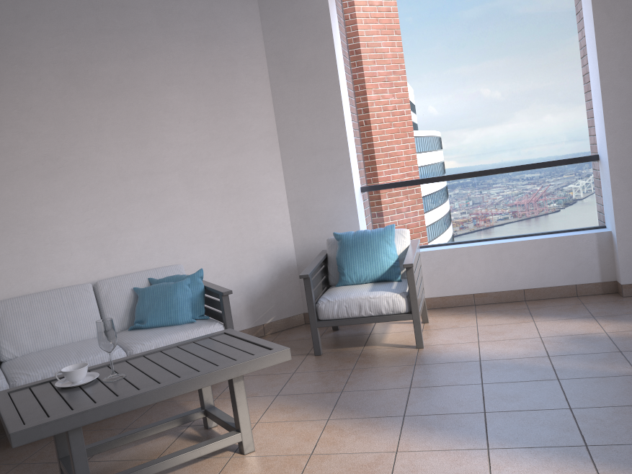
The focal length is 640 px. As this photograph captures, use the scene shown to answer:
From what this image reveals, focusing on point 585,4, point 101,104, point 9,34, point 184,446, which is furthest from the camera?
point 585,4

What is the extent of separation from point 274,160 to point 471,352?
2.30 meters

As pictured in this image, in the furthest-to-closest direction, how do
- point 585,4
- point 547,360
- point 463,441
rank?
point 585,4 > point 547,360 > point 463,441

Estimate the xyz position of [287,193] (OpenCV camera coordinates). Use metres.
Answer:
(-0.24, -0.37, 5.44)

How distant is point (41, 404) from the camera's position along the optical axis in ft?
9.17

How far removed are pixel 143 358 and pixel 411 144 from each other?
18.4ft

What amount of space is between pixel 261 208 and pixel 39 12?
2.18 metres

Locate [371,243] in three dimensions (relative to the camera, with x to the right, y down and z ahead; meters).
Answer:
(0.41, 0.05, 4.78)

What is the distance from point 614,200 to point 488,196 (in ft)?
3.17

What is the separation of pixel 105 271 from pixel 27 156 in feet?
3.19

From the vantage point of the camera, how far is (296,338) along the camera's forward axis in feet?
16.9

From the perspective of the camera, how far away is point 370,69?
309 inches

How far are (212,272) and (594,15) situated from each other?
11.5 ft

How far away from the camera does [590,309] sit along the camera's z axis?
4.76m

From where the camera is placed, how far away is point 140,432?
329 cm

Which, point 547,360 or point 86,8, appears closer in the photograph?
point 547,360

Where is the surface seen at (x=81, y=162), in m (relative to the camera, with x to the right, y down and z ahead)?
(-1.68, -0.54, 4.56)

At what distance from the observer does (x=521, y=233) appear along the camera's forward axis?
540 centimetres

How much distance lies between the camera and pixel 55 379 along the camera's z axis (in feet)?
10.3

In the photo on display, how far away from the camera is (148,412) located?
3.89 meters

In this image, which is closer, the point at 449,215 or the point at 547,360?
the point at 547,360

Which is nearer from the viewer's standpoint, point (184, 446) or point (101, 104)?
point (184, 446)

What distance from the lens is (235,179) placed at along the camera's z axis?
5.19m
